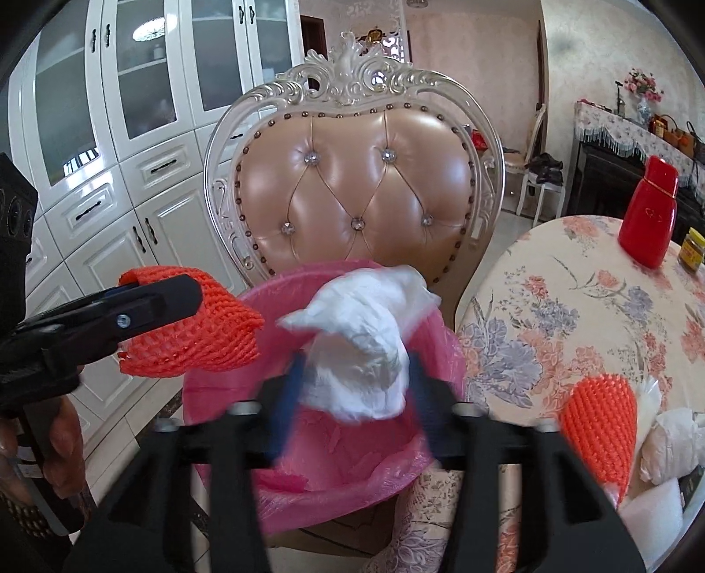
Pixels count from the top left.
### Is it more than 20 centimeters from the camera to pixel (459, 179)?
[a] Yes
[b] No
a

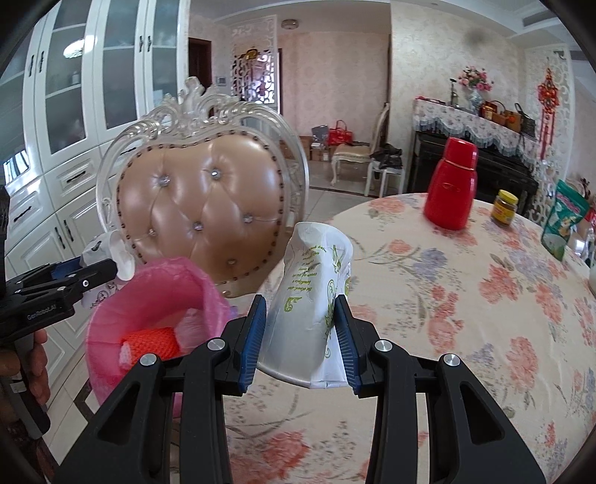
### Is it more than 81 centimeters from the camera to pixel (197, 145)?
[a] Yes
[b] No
b

